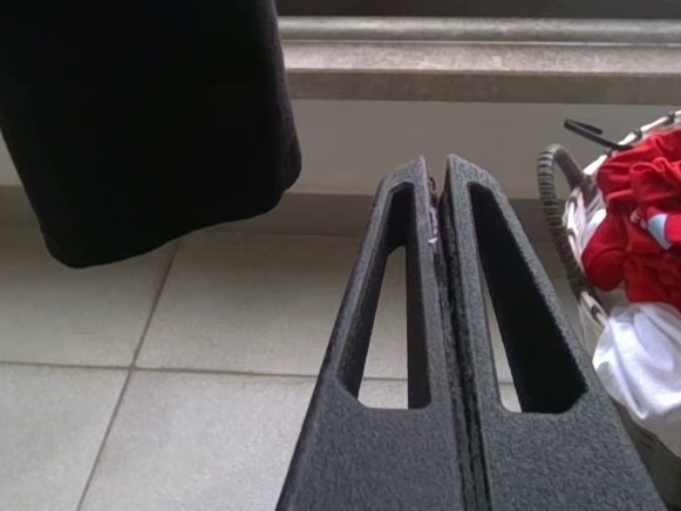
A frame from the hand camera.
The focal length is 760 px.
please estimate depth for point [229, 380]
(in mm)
910 mm.
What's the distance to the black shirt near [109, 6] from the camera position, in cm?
28.6 cm.
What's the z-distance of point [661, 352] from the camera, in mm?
493 mm.
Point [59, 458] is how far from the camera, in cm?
85.5 cm.
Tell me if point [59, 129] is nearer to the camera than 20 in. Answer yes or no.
Yes.
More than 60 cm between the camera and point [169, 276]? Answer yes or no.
Yes.
